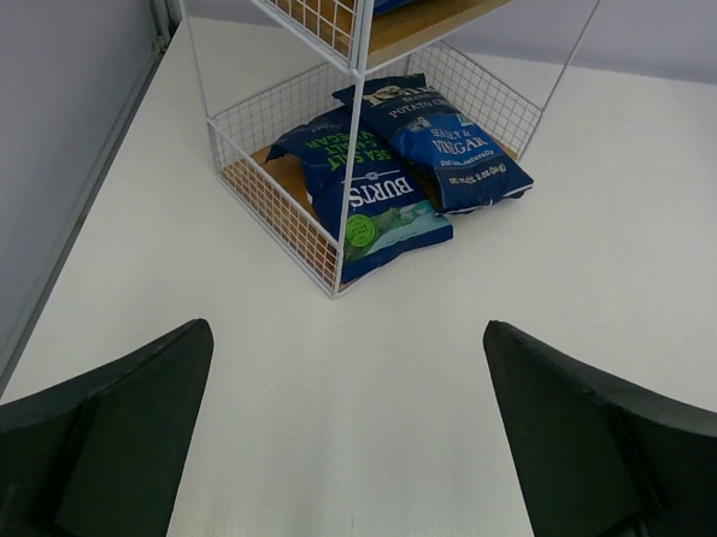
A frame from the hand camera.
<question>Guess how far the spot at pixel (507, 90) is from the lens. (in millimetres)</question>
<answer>Approx. 645 mm.</answer>
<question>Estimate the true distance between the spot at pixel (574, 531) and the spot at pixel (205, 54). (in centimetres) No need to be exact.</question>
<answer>Approx. 67 cm.</answer>
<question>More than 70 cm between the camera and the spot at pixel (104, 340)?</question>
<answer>No.</answer>
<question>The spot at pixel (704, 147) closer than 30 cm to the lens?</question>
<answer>No.</answer>
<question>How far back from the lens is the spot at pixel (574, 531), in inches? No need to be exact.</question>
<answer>Approx. 4 in.</answer>
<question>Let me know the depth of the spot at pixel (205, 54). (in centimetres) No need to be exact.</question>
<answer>Approx. 62 cm.</answer>
